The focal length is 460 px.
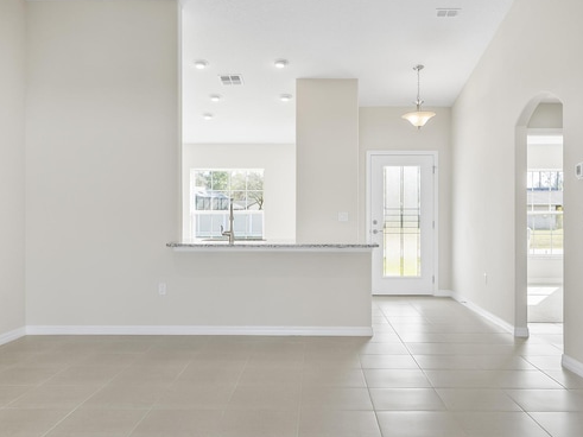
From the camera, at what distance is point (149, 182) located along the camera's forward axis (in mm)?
4378

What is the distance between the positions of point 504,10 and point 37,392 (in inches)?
204

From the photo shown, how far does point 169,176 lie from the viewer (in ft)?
14.3

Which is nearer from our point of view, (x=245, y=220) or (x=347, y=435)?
(x=347, y=435)

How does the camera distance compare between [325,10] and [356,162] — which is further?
[356,162]

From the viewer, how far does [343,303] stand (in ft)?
14.1

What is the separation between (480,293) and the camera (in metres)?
5.43

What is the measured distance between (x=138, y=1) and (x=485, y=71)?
386 centimetres

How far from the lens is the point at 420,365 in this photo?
344cm

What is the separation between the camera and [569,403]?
2.73 m

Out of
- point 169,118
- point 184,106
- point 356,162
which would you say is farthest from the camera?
point 184,106

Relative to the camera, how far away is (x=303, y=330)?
14.2ft

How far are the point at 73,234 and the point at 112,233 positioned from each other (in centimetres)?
38

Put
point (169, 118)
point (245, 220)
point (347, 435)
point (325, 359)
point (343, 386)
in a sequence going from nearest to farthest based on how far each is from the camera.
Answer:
1. point (347, 435)
2. point (343, 386)
3. point (325, 359)
4. point (169, 118)
5. point (245, 220)

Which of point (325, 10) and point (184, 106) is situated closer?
point (325, 10)

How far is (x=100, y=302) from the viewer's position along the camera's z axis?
439 centimetres

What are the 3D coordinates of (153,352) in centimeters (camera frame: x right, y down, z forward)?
(-114, 111, 380)

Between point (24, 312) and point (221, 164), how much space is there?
559 cm

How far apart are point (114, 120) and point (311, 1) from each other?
2213 mm

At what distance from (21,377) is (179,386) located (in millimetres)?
1170

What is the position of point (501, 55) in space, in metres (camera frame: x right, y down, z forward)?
(2.23, -1.73, 4.77)

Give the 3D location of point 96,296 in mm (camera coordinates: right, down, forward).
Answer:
(-1854, 742, 4390)

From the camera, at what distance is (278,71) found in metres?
5.74
